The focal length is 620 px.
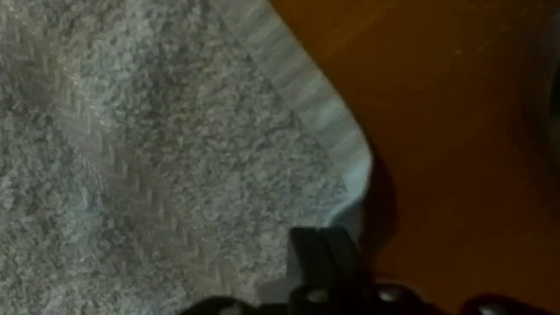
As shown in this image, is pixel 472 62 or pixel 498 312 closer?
pixel 498 312

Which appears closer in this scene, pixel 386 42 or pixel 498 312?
pixel 498 312

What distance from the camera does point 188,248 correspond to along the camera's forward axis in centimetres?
20.5

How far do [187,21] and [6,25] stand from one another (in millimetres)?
57

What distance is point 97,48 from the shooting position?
18.8 centimetres

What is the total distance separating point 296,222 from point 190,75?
0.06 m

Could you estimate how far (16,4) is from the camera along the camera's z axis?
0.607 feet

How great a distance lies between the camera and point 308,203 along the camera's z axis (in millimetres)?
200

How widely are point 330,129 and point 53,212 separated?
0.312 feet

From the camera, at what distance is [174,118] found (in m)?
0.19

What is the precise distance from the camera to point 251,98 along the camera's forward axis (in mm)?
192

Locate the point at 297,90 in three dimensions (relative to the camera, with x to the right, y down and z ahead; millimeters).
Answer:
(5, -20, 191)

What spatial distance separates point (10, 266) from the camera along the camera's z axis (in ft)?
0.68

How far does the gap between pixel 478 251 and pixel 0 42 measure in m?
0.16

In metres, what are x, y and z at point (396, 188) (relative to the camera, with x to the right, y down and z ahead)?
(0.036, 0.010, 0.200)

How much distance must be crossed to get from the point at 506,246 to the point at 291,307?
4.13 inches

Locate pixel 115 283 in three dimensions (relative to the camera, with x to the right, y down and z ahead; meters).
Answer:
(-0.056, 0.043, 0.207)

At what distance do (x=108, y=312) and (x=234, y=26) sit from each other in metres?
0.11

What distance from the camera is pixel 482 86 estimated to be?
0.19m

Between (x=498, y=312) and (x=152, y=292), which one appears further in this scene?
(x=152, y=292)

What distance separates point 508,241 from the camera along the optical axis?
203 mm
